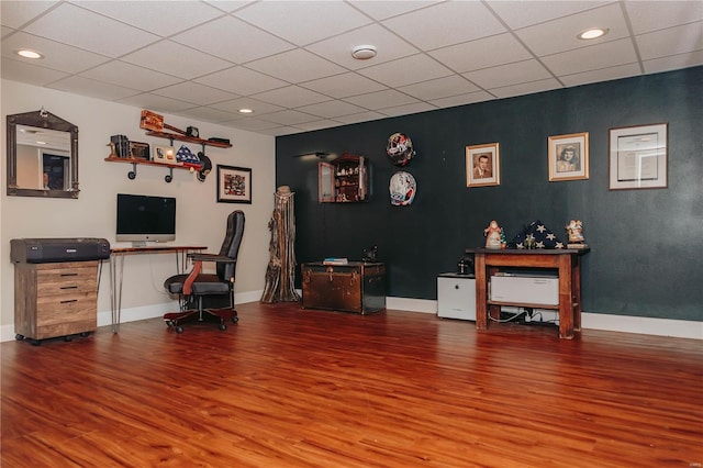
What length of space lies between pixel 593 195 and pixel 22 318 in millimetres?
5892

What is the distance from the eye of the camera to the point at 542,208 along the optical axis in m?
5.21

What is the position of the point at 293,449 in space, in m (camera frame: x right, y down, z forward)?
(-0.27, 1.01, 2.17)

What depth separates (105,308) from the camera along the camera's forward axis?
538 cm

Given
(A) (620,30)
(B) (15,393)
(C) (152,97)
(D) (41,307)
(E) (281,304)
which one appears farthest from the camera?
(E) (281,304)

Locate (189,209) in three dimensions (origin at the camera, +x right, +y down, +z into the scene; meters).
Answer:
(-2.19, -0.33, 6.29)

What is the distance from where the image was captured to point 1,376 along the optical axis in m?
3.37

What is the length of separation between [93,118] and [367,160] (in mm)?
3376

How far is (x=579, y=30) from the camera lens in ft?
11.7

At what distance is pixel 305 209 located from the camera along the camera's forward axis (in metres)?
7.26

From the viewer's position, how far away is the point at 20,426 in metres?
2.44

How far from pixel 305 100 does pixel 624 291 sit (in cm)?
401

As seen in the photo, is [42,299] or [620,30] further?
[42,299]

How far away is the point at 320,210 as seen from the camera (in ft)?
23.3

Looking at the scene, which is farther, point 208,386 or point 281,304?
point 281,304

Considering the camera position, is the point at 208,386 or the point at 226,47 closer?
the point at 208,386

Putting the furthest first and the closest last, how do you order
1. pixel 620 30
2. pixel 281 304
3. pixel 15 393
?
pixel 281 304
pixel 620 30
pixel 15 393

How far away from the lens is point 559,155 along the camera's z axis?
509 cm

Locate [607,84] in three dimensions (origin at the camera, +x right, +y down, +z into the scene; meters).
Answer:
(2.66, -1.56, 4.83)

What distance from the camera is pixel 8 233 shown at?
461 centimetres

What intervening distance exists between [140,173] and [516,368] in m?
4.80

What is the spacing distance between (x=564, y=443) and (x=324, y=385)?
149 cm

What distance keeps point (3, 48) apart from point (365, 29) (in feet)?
9.75
